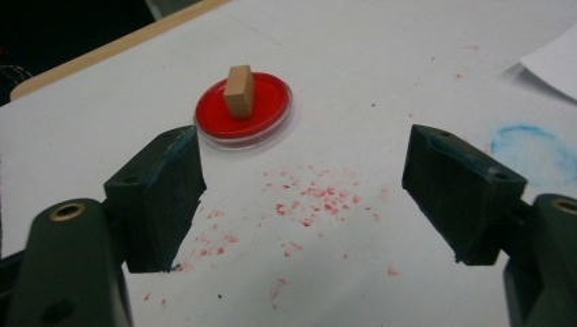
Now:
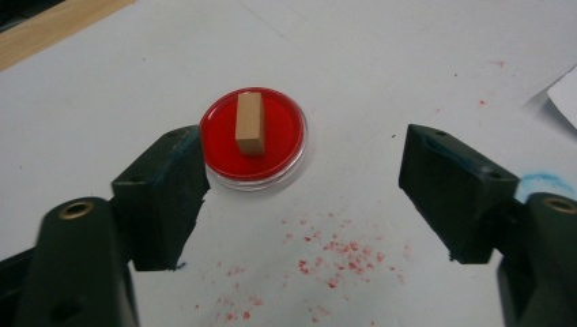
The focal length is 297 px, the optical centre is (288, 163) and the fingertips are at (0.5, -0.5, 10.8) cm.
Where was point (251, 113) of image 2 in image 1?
[239, 77]
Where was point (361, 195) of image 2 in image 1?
[340, 150]
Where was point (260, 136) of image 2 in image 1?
[247, 99]
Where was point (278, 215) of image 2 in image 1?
[260, 169]
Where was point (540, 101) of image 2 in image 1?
[516, 71]
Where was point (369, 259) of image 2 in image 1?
[345, 201]
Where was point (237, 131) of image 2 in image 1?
[226, 90]
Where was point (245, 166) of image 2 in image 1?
[233, 126]
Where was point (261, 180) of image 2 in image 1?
[246, 137]
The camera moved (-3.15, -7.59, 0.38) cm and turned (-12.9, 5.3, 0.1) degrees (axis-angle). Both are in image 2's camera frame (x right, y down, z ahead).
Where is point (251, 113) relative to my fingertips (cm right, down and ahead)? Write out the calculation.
In image 1: (239, 77)
Lens distortion: small
Corrected for the turn = (239, 77) rotated by (12.9, -5.3, -0.1) degrees = (203, -5)
Disparity in y = -5 - 113 = -118 px
Pixels from centre = -5 - 163 = -168 px
Depth = (focal length · move down - pixels from centre · move ahead) / disparity = (297 · (-7.59) - (-168) · 0.38) / (-118) = (-2254.23 - (-63.84)) / (-118) = -2190.39 / (-118) = 18.6 cm
Right of the camera = (x - centre x) · depth / focal length = (251 - 288) · 18.6 / 297 = -2.3 cm
Down from the camera = (y - centre y) · depth / focal length = (113 - 163) · 18.6 / 297 = -3.1 cm
Offset = (right, down, depth) - fingertips = (-2.3, -3.1, 18.6) - (0.5, -0.5, 10.8) = (-2.8, -2.6, 7.8) cm
If I closed now, would that point be between the fingertips? no
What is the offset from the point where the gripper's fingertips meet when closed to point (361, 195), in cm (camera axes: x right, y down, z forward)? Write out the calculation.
In image 1: (340, 150)
Lens distortion: small
Corrected for the turn = (340, 150) rotated by (12.9, -5.3, -0.1) degrees = (313, 82)
Disparity in y = 82 - 195 = -113 px
Pixels from centre = 82 - 163 = -81 px
Depth = (focal length · move down - pixels from centre · move ahead) / disparity = (297 · (-7.59) - (-81) · 0.38) / (-113) = (-2254.23 - (-30.78)) / (-113) = -2223.45 / (-113) = 19.7 cm
Right of the camera = (x - centre x) · depth / focal length = (361 - 288) · 19.7 / 297 = 4.8 cm
Down from the camera = (y - centre y) · depth / focal length = (195 - 163) · 19.7 / 297 = 2.1 cm
Offset = (right, down, depth) - fingertips = (4.8, 2.1, 19.7) - (0.5, -0.5, 10.8) = (4.3, 2.6, 8.9) cm
If I closed now, would that point be between the fingertips? no
